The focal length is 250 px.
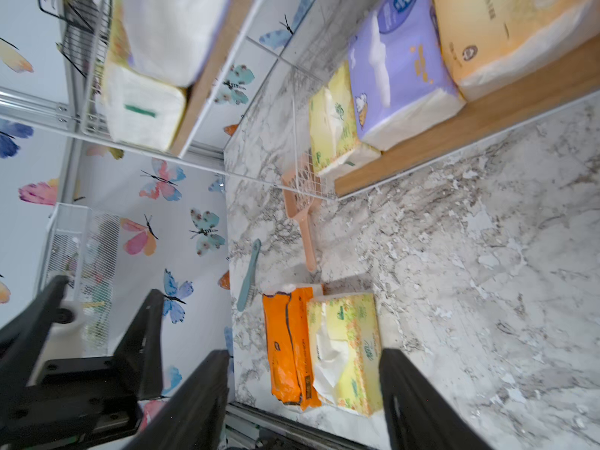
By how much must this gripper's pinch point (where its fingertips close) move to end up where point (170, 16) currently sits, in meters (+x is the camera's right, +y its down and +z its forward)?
(-0.070, -0.154, 0.038)

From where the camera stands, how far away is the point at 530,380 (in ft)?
0.694

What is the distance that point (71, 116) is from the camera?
641 mm

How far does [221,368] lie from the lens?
88mm

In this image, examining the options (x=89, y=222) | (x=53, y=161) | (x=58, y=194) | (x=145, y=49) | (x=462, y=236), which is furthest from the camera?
(x=53, y=161)

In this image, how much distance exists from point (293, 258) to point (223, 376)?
401 millimetres

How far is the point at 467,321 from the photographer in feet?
0.822

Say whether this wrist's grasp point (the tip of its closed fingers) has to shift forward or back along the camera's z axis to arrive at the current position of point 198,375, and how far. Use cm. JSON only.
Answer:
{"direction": "back", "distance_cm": 1.9}

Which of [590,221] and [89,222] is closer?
[590,221]

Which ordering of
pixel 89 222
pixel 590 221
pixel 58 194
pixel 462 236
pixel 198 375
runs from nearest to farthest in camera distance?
1. pixel 198 375
2. pixel 590 221
3. pixel 462 236
4. pixel 89 222
5. pixel 58 194

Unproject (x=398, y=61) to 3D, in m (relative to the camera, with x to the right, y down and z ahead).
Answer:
(0.097, -0.151, 0.250)

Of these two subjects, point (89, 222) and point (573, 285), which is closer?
point (573, 285)

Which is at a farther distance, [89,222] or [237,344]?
[237,344]

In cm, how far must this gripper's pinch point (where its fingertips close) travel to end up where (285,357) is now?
30.5

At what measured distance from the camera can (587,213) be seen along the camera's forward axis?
0.194 m

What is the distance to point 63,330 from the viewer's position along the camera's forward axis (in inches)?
8.69

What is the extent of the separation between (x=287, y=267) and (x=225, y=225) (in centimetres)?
42.2

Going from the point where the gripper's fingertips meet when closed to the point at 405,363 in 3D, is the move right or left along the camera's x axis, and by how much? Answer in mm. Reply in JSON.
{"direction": "right", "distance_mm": 35}

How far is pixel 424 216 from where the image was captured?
293 millimetres

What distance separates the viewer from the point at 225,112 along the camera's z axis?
2.461ft

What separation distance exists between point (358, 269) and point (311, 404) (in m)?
0.184

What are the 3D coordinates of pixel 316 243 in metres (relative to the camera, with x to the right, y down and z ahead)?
(0.029, 0.030, 0.439)

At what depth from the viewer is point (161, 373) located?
0.201 metres

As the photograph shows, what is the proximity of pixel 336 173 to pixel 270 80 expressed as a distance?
38.9 cm

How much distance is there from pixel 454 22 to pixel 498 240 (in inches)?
7.37

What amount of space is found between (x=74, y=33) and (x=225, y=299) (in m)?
0.658

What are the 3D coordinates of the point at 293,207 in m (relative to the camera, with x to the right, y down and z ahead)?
(-0.013, -0.031, 0.484)
